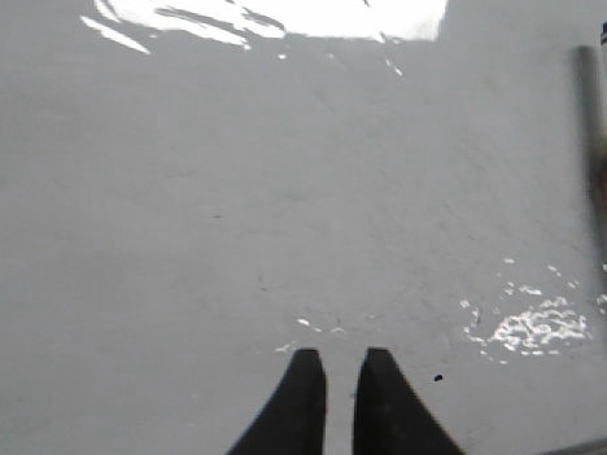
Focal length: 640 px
Give the 3D distance separating the spot at [572, 428] and the spot at [139, 257].
They're about 0.198 m apart.
Compute the depth of the spot at [153, 371] in camera coordinates.
0.234 m, roughly.
Work out how far the spot at [44, 21] is from the camera's viewpoint.
It's about 0.232 m away.
Which is further off, the spot at [480, 64] or the spot at [139, 257]?
Farther: the spot at [480, 64]
